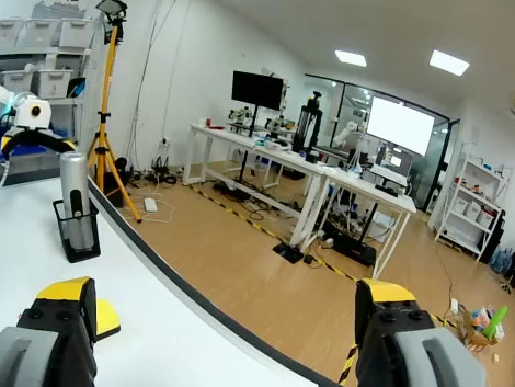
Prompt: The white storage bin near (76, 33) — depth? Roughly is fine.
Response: 122 centimeters

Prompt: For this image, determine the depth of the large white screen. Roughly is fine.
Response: 146 centimeters

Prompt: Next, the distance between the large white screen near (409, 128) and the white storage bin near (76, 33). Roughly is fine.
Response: 280 centimeters

